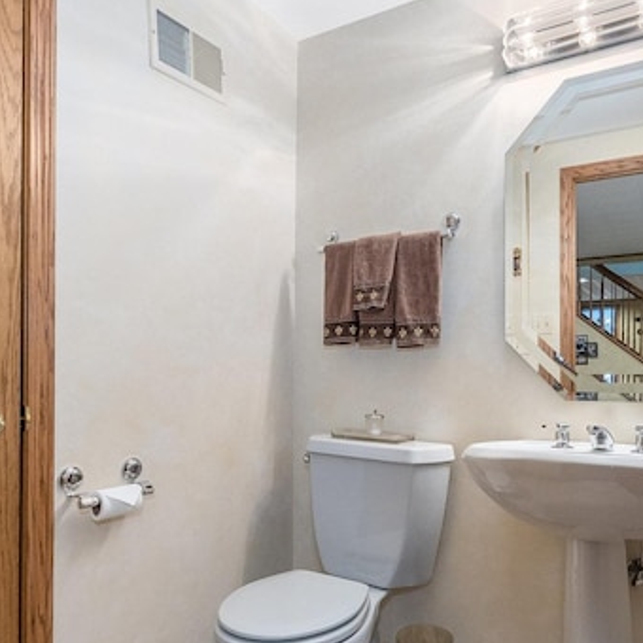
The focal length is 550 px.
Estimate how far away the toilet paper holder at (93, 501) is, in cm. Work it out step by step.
Edges: (64, 493), (148, 481)
True size ≈ 20.6 cm
Apparent size = √((148 − 64)² + (493 − 481)²) = 85 px
Depth = focal length × true size / apparent size = 550 × 20.6 / 85 = 133.3 cm
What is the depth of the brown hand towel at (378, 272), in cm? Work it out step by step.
Edges: (377, 235), (369, 309)
True size ≈ 24.7 cm
Apparent size = √((377 − 369)² + (309 − 235)²) = 74 px
Depth = focal length × true size / apparent size = 550 × 24.7 / 74 = 183.6 cm
